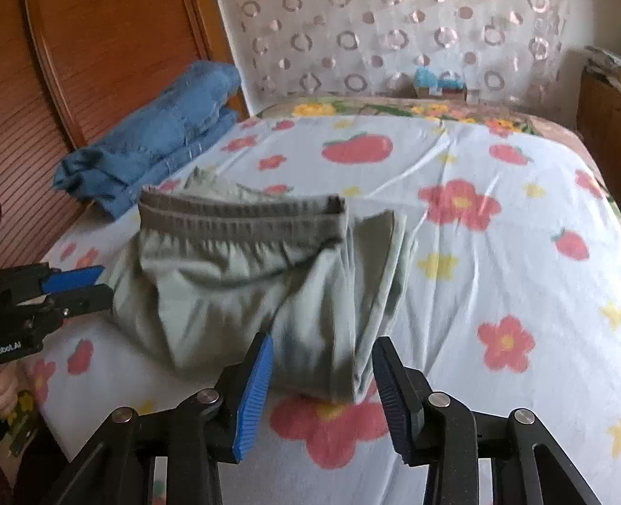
> Give the 3D distance separating pixel (209, 110) and pixel (393, 279). Answer in centimeters.
35.7 cm
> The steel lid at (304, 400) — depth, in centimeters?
I can't see the steel lid here.
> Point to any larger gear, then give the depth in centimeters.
I can't spot any larger gear.
> Distance of the pants at (271, 293) from the lens, in centimeters?
14.4 cm
